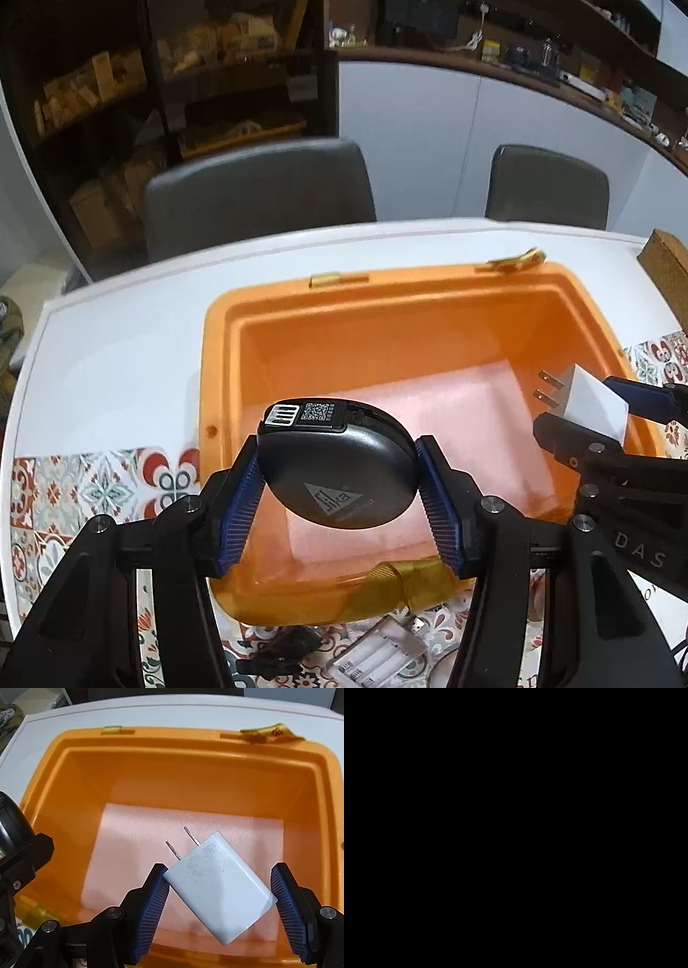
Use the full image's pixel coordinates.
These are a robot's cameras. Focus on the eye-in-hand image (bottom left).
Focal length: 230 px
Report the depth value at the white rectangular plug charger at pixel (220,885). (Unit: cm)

Approximately 10.0 cm.

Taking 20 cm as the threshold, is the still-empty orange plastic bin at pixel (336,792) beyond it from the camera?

No.

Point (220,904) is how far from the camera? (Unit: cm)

9.7 cm from the camera.

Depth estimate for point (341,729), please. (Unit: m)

The depth is 0.332 m.

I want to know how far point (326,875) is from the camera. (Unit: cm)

About 13.5 cm.

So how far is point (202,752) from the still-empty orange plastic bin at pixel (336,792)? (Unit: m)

roughly 0.118 m

